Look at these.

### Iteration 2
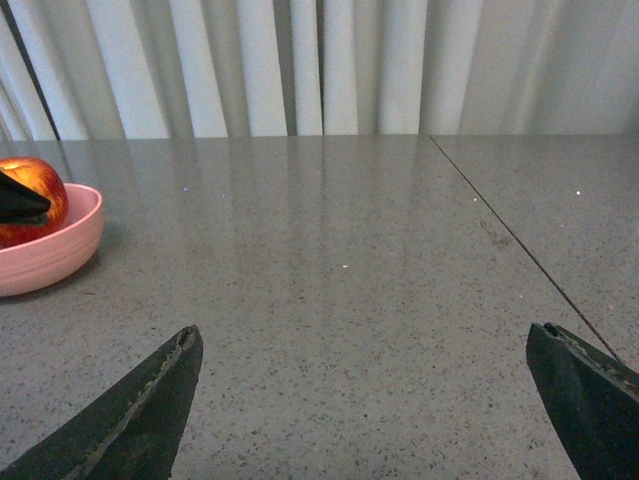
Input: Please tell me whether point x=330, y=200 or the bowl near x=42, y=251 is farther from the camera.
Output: Point x=330, y=200
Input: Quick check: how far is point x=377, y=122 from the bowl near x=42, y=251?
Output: 56.8 centimetres
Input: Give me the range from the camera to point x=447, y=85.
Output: 67.0 centimetres

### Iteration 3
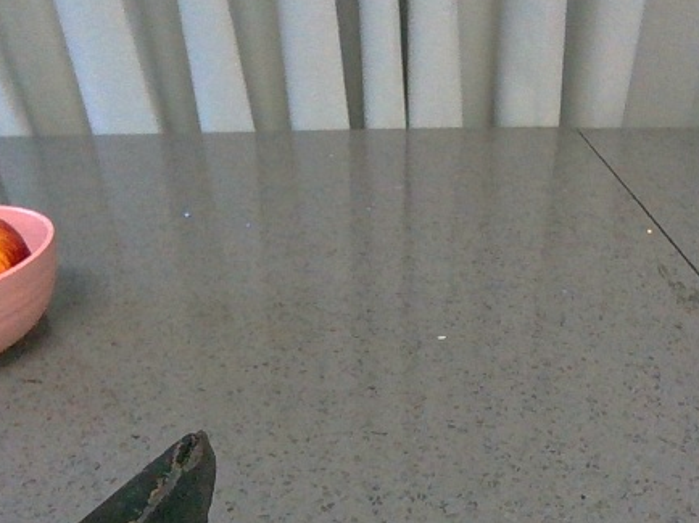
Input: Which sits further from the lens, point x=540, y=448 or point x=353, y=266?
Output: Point x=353, y=266
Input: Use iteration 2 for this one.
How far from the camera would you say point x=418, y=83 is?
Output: 66.6 centimetres
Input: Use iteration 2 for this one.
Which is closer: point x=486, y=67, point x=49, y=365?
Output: Point x=49, y=365
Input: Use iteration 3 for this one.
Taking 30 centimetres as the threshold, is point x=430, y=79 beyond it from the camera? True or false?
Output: True
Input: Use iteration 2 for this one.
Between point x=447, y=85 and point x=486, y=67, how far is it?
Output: 7.0 centimetres
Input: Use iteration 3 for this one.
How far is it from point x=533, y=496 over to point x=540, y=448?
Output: 2.8 centimetres
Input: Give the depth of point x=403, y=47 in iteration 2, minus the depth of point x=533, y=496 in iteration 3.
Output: 38.8 centimetres
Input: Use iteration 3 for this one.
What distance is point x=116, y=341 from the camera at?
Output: 35.8 centimetres
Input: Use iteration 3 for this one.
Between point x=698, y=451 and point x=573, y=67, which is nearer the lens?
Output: Point x=698, y=451
